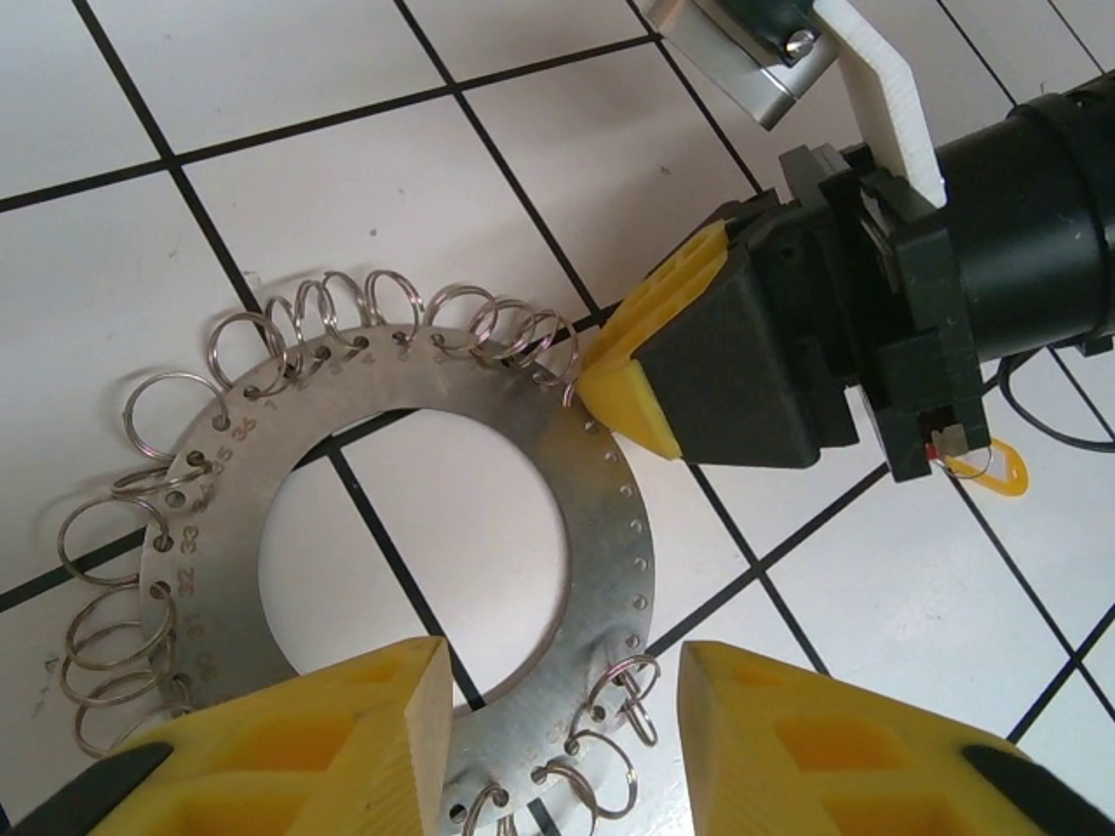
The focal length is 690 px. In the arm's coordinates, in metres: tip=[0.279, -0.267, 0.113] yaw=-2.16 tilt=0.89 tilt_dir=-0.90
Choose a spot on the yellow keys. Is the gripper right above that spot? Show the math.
Yellow keys: pixel (1000, 467)
Where the gripper would land: (429, 680)
Offset right in the image ≈ 0.225 m
Offset up in the image ≈ 0.081 m
Image right, in the arm's axes = (cos(yaw), sin(yaw)) = (cos(-2.16), sin(-2.16)) = (-0.556, -0.831)
Image up, in the arm's axes = (-sin(yaw), cos(yaw)) = (0.831, -0.556)
Move = offset right · image right + offset up · image up = 0.225 · (-0.556, -0.831) + 0.081 · (0.831, -0.556) = (-0.058, -0.232) m
Target = tip + move = (0.279, -0.267) + (-0.058, -0.232) = (0.221, -0.499) m
Distance to move = √((-0.058)² + (-0.232)²) = 0.239 m
Lined up (within 0.02 m)? 0.239 ≥ 0.02, so no
